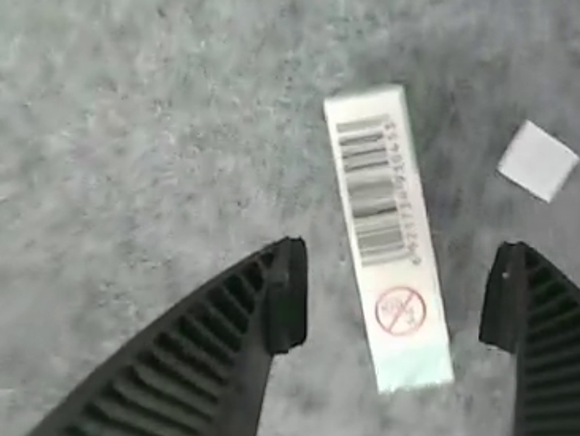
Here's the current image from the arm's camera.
Question: How far apart, point to point, are the barcode seen at (384, 224) and the small white square seen at (538, 160), in m?
Answer: Best guess: 0.037 m.

Question: the small white square how wide
In m, please.
Answer: Looks like 0.014 m.

